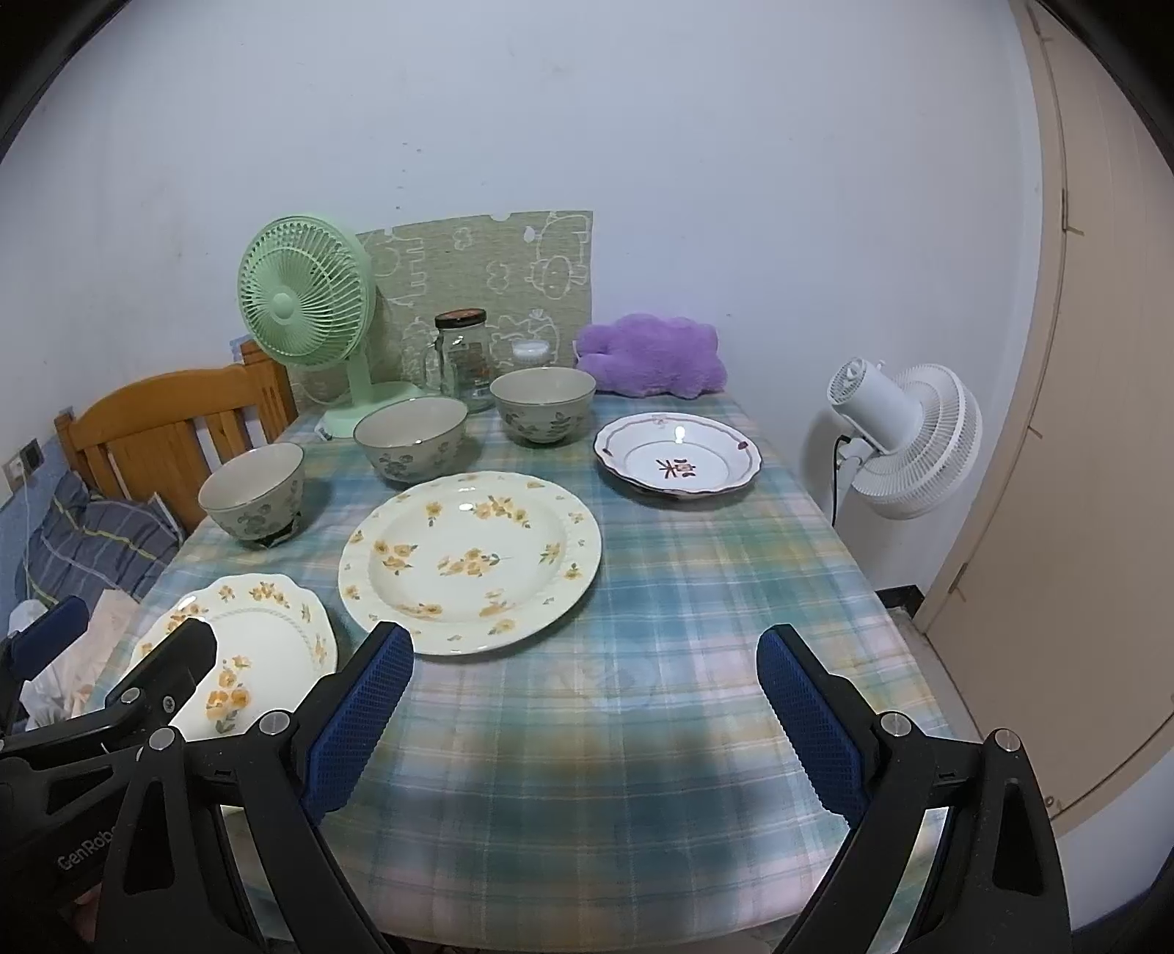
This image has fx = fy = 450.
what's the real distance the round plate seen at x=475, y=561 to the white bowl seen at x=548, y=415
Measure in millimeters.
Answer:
~191 mm
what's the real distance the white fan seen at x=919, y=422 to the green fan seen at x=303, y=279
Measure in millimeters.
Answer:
~898 mm
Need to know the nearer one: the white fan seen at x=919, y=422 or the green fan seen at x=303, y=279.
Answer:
the green fan
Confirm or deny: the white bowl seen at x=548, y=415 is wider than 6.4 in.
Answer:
no
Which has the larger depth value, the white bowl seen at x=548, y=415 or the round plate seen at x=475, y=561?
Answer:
the white bowl
